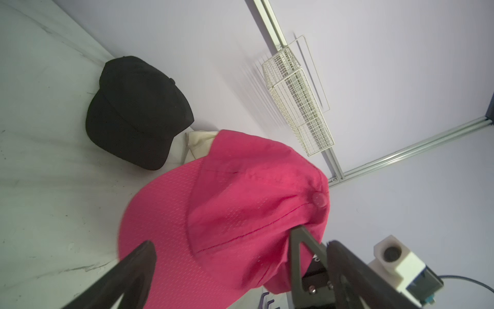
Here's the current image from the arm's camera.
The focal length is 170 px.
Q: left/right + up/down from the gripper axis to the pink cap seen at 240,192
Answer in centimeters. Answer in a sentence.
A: Aligning the claw with the pink cap seen at 240,192 in the end effector's frame takes 0.3 cm left and 3.4 cm down.
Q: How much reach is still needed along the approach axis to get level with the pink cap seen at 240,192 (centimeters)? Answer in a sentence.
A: Only counting the approach direction, the pink cap seen at 240,192 is forward of the fingertip plane by 8.8 cm.
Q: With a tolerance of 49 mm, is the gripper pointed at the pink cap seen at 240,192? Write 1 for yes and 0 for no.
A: 1
